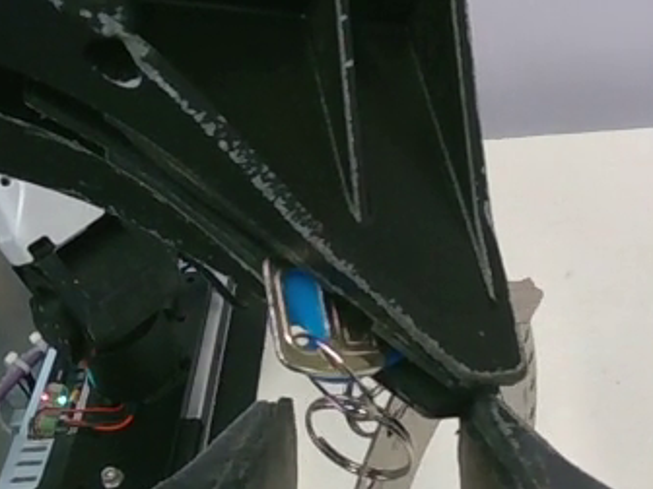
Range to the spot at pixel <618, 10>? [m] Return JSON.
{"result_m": 0.711}
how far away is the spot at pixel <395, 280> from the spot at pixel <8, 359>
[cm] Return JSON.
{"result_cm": 54.6}
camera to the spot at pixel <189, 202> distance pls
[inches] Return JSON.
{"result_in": 5.9}
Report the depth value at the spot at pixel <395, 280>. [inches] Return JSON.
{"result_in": 5.5}
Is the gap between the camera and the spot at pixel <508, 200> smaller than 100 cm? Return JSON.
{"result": true}
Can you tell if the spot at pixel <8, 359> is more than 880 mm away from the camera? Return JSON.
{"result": false}
